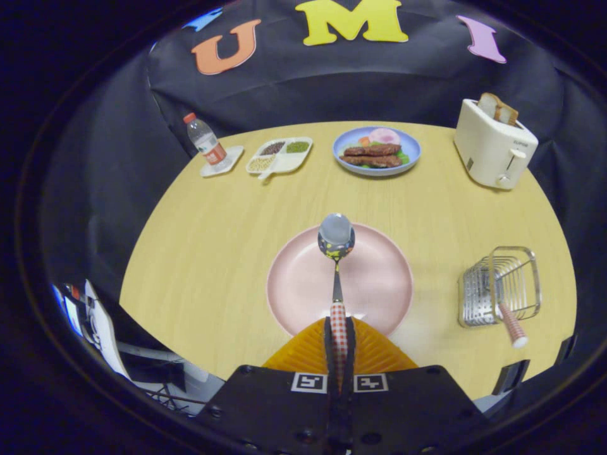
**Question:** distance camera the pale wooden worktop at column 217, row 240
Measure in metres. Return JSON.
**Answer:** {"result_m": 0.395}

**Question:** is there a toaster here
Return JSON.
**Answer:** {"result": true}

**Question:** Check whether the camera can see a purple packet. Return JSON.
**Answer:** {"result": false}

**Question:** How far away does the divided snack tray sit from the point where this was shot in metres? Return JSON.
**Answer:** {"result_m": 0.495}

